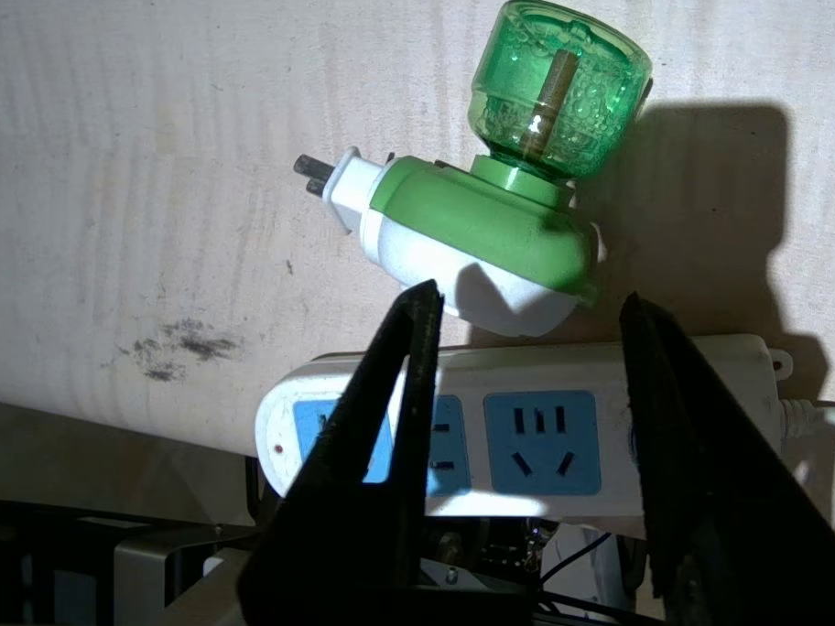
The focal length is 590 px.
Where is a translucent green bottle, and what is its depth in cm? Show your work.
Position in the image: (563, 73)
Edge pixels: (480, 64), (629, 122)
Apparent size = sqrt((629 - 480)^2 + (122 - 64)^2) = 160 px
Actual size ≈ 4.3 cm
Distance from the camera = focal length * actual size / apparent size = 590 * 4.3 / 160 = 15.9 cm
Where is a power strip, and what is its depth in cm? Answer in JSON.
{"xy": [530, 423], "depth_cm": 18.3}
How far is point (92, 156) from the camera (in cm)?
23.3
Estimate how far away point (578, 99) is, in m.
0.15
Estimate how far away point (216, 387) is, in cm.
23.8
